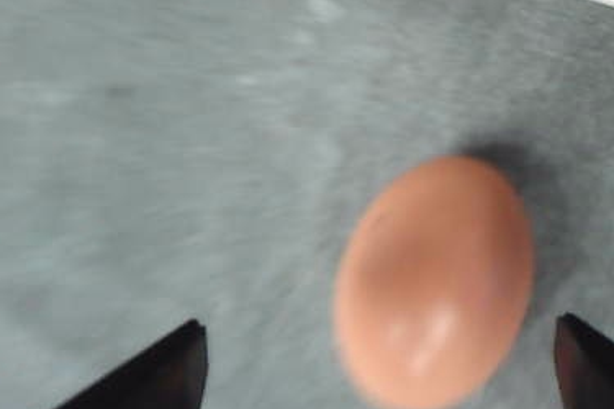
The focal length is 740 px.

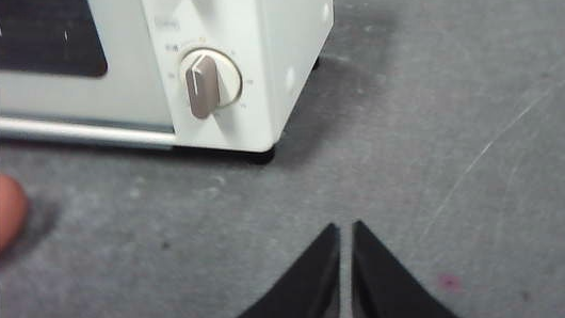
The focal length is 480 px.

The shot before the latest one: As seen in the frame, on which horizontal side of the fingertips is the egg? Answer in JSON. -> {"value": "right"}
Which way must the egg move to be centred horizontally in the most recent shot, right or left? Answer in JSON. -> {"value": "right"}
